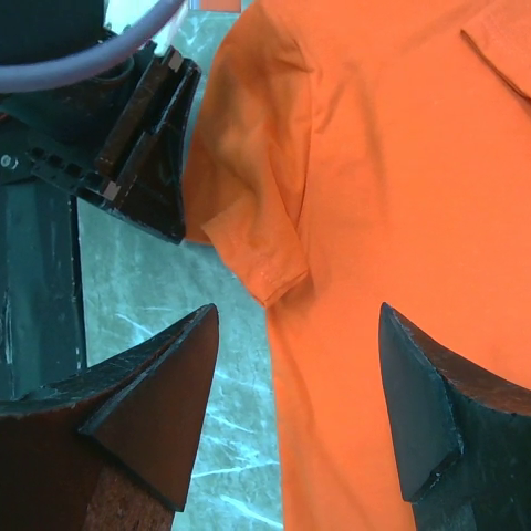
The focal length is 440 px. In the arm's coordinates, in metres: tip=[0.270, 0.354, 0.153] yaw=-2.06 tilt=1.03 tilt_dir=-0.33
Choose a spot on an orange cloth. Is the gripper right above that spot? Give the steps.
Orange cloth: at (371, 168)
Where the gripper would land: (361, 320)
Gap right in the picture ≈ 0.009 m
Gap up in the picture ≈ 0.100 m
Picture right, in the arm's axes = (cos(yaw), sin(yaw)) = (cos(-2.06), sin(-2.06)) = (-0.470, -0.883)
Picture up, in the arm's axes = (-sin(yaw), cos(yaw)) = (0.883, -0.470)
Move = gap right × picture right + gap up × picture up = 0.009 × (-0.470, -0.883) + 0.100 × (0.883, -0.470) = (0.084, -0.055) m
New position = tip + move = (0.270, 0.354) + (0.084, -0.055) = (0.354, 0.299) m
Length of the move = √(0.084² + (-0.055)²) = 0.100 m
Lined up (within 0.02 m)? 0.100 ≥ 0.02, so no
